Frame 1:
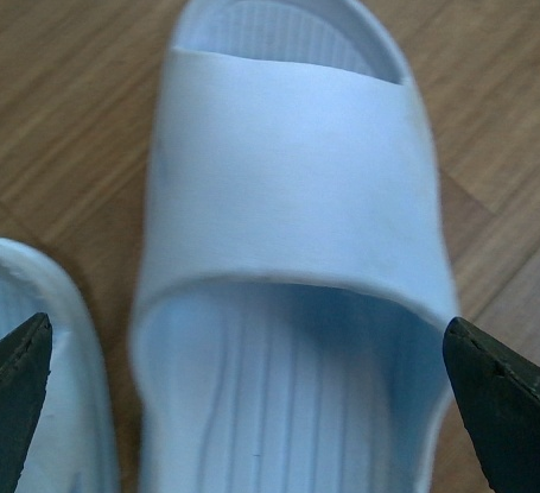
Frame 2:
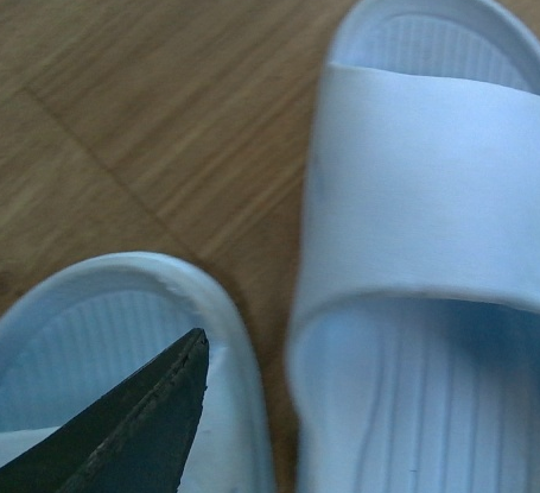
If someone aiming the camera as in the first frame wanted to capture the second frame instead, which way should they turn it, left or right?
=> left
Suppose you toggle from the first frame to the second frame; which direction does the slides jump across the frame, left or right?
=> right
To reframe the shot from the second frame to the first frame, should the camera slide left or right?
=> right
